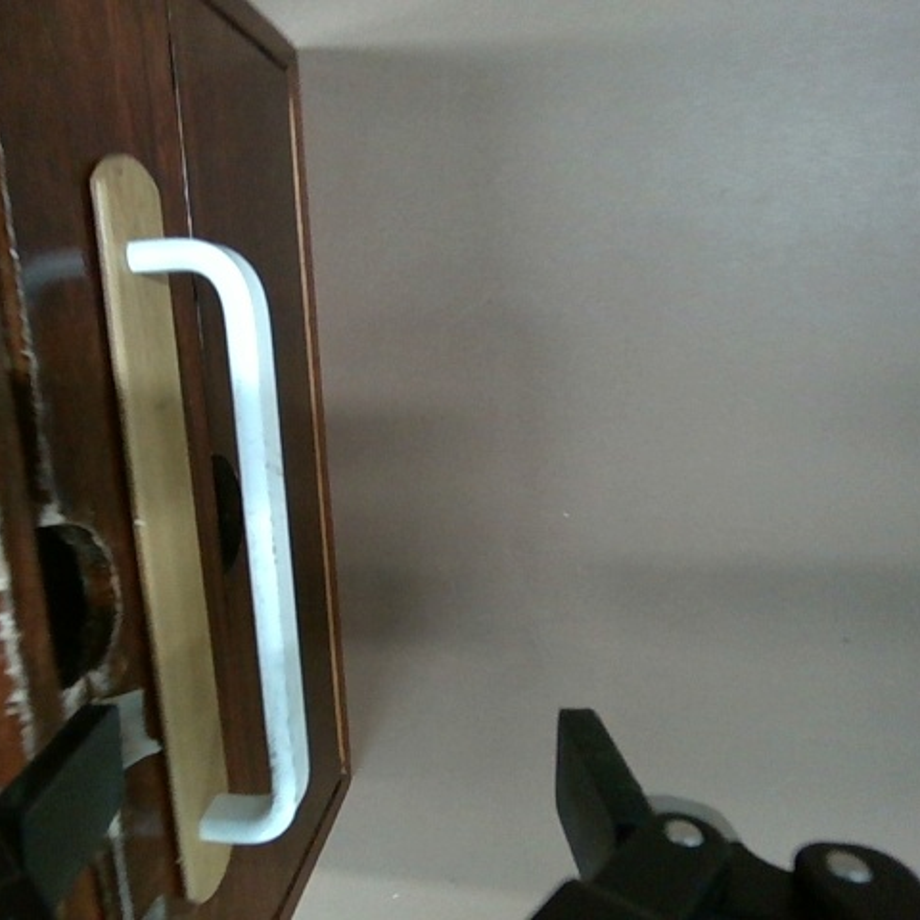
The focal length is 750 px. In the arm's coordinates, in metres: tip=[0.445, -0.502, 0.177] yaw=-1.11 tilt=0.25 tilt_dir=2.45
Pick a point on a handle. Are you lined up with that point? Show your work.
Handle: at (236, 819)
Spot straight below the gripper: (454, 527)
Gap right in the image ≈ -0.041 m
Gap up in the image ≈ -0.045 m
Image right, in the arm's axes = (cos(yaw), sin(yaw)) = (cos(-1.11), sin(-1.11)) = (0.445, -0.896)
Image up, in the arm's axes = (-sin(yaw), cos(yaw)) = (0.896, 0.445)
Move = gap right × image right + gap up × image up = -0.041 × (0.445, -0.896) + (-0.045) × (0.896, 0.445) = (-0.059, 0.017) m
Goal = tip + move = (0.445, -0.502) + (-0.059, 0.017) = (0.386, -0.485) m
Distance to move = √((-0.059)² + 0.017²) = 0.061 m
Lined up (within 0.02 m)? 0.061 ≥ 0.02, so no
